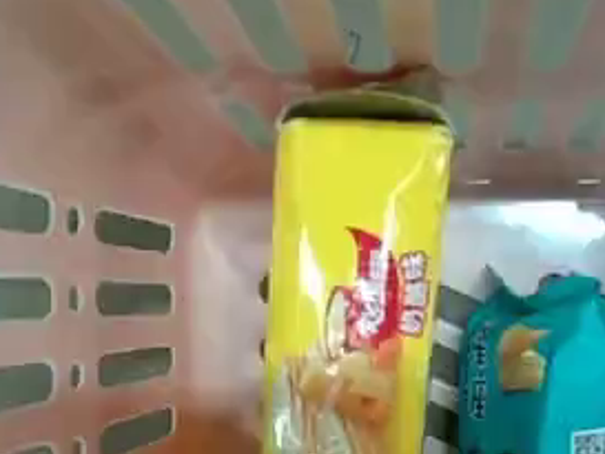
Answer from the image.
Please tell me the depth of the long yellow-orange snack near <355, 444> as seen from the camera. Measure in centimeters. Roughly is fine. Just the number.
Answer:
16
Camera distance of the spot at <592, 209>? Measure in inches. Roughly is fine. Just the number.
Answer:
10
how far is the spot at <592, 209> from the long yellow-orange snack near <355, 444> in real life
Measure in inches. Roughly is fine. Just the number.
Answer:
5
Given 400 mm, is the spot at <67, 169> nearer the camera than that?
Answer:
Yes.
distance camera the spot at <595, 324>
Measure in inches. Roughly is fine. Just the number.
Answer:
8
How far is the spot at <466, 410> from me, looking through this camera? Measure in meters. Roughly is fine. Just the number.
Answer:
0.23
